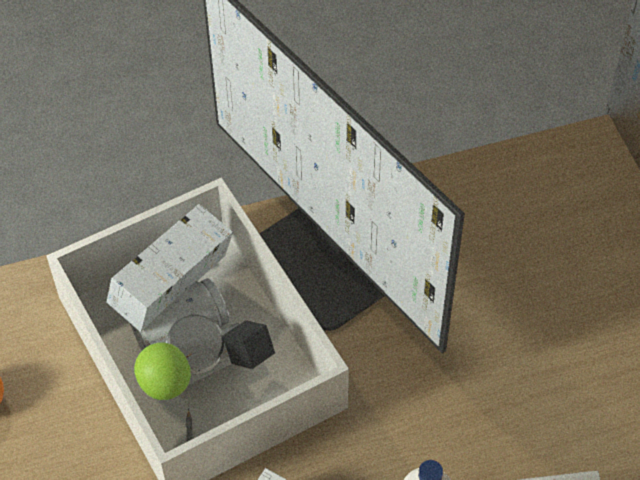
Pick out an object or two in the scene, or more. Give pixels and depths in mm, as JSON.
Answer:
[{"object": "monitor", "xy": [333, 185], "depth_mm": 2013}, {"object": "box", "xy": [169, 267], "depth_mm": 2039}]

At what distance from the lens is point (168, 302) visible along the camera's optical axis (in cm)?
206.8

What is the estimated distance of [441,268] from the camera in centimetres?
186.4

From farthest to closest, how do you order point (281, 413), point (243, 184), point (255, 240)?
point (243, 184), point (255, 240), point (281, 413)

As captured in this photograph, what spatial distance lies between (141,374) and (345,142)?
0.439 meters

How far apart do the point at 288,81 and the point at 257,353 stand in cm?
40.3

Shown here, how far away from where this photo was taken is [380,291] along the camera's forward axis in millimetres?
2182

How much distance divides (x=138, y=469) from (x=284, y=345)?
29.7 centimetres

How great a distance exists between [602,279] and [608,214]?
131 millimetres

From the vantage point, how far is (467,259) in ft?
7.307

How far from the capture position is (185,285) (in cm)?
208.2

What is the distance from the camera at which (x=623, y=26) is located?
367.8 cm

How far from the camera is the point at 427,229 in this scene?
1.834 m

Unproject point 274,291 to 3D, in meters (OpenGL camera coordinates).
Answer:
(-0.071, -0.080, -2.129)

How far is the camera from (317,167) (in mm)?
2025

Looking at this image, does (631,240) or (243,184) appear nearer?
(631,240)

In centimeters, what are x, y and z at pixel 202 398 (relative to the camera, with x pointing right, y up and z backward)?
(-17.8, -24.1, -208.2)

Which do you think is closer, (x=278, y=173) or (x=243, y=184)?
(x=278, y=173)
